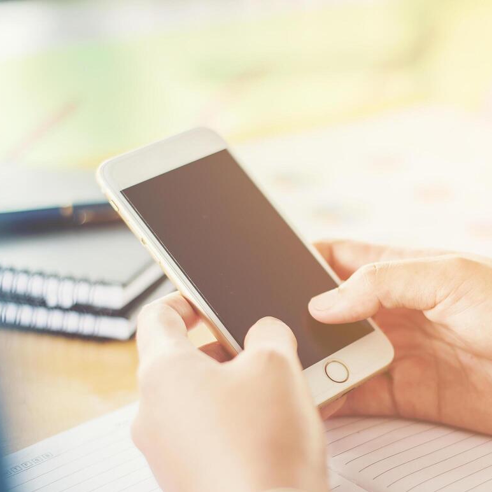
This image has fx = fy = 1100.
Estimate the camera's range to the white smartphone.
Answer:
47 centimeters
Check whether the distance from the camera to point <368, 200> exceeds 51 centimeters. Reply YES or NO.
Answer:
YES
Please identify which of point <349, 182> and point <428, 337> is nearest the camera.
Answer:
Point <428, 337>
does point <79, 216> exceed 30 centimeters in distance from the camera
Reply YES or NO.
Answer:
YES
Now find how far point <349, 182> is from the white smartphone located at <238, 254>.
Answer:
22 centimeters
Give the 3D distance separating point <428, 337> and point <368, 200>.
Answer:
18 centimeters
